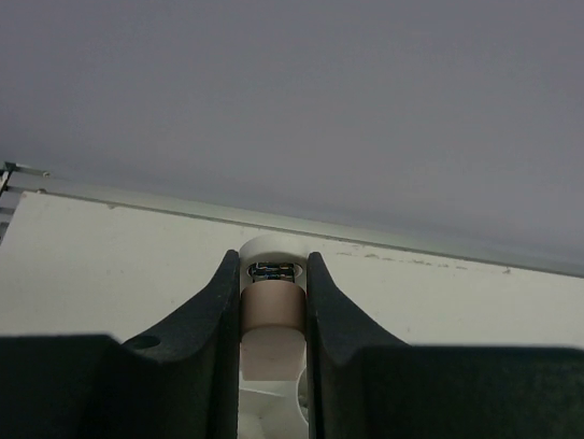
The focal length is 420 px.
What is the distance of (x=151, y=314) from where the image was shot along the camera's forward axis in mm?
424

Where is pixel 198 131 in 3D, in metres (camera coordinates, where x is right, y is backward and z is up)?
(-0.101, -0.451, 0.094)

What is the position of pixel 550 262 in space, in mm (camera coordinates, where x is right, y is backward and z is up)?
(430, -687, -71)

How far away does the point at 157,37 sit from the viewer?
1.191ft

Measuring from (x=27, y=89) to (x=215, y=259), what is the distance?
0.253 meters

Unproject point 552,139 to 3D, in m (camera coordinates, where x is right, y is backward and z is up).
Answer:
(0.302, -0.477, 0.093)

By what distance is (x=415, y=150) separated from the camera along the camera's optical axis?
0.485 m

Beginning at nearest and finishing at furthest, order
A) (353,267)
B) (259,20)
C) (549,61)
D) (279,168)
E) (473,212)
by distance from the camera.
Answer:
1. (259,20)
2. (549,61)
3. (279,168)
4. (353,267)
5. (473,212)

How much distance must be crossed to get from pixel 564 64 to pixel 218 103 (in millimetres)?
341

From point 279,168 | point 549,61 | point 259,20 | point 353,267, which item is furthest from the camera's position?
point 353,267

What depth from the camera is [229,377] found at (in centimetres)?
9.9

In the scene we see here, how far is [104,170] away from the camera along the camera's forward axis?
0.495 m

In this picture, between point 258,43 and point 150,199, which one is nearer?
point 258,43

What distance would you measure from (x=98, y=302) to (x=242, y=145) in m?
0.220

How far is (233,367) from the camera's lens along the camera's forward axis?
0.349 feet

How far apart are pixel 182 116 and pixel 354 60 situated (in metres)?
0.183

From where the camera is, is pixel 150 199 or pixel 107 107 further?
pixel 150 199

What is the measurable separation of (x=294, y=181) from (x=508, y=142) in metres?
0.256

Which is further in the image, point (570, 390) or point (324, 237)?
point (324, 237)

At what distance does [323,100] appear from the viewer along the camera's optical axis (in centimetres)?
42.4

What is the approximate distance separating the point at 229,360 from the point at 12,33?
0.393m

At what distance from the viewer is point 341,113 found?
43.8 cm

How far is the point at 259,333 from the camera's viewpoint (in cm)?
11.9
